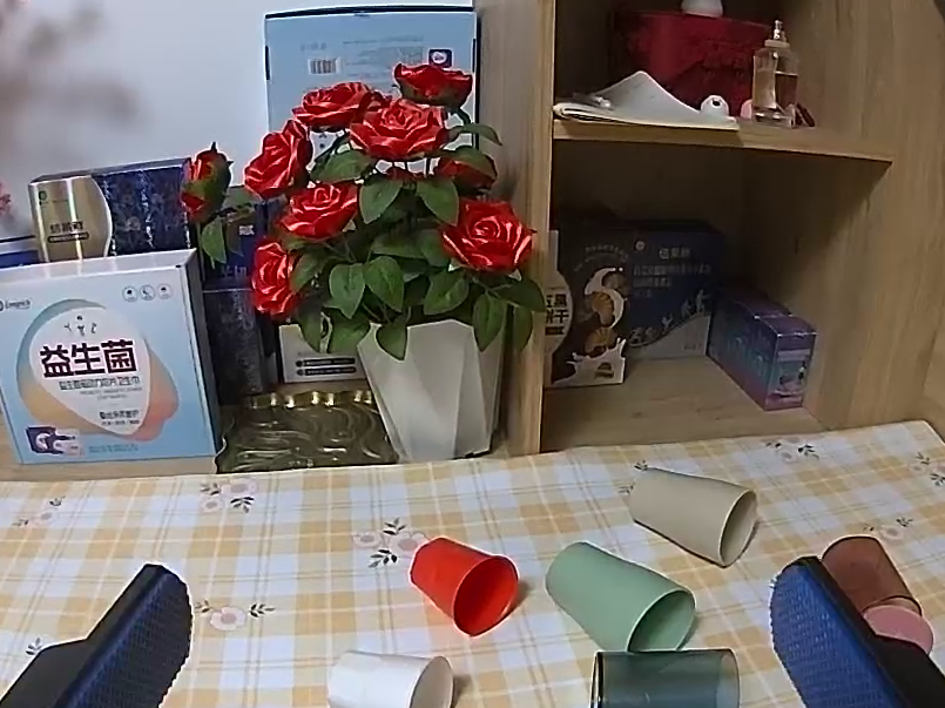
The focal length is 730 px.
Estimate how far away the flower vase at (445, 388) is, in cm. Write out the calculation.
True size ≈ 12.8 cm
Endpoints: (376, 402), (497, 379)
Size in pixels = √((497 − 376)² + (402 − 379)²) = 123 px
Depth = focal length × true size / size in pixels = 730 × 12.8 / 123 = 76.0 cm
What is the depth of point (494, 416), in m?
0.787
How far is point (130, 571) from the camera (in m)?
0.562
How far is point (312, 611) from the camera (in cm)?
53.9
